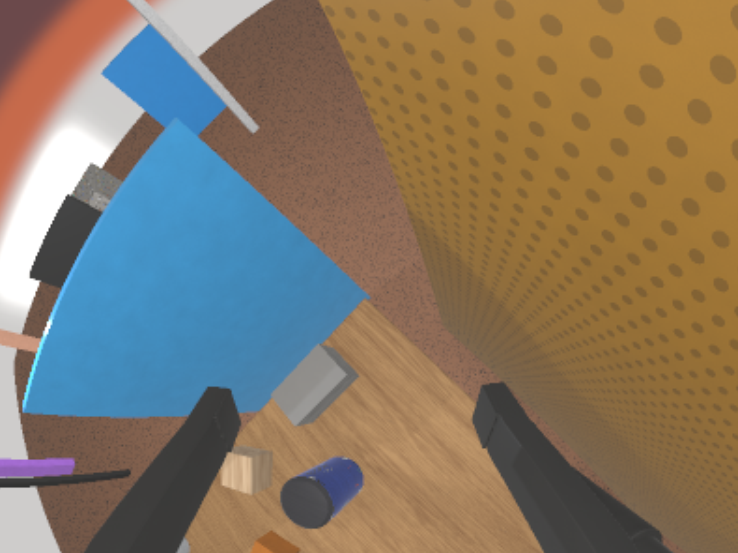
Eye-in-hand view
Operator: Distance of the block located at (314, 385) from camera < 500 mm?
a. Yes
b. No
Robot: a
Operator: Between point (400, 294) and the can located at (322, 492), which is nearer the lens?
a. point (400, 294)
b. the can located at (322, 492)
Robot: b
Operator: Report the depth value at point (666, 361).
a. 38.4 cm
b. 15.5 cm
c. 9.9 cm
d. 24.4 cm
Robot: b
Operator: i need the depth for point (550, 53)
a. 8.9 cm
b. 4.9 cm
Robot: a
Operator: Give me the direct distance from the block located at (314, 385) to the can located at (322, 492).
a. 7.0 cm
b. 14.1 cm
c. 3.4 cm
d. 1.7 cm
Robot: b
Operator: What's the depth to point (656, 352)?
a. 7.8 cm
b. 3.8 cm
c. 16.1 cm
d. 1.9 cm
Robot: c
